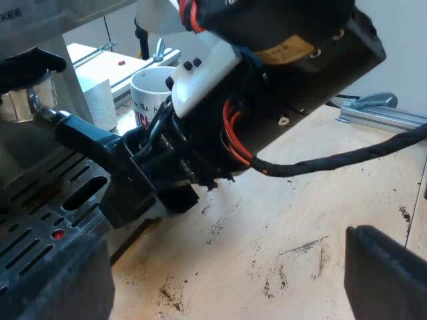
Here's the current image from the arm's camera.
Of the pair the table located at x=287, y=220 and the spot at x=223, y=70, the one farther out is the table located at x=287, y=220.
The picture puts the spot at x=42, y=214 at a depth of 39 cm.
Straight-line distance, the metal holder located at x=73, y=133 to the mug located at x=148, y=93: 19 cm.
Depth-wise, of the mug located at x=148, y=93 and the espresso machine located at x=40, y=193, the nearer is the espresso machine.
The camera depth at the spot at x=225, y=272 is 40 cm.
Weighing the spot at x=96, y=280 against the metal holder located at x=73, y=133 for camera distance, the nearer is the spot at x=96, y=280.
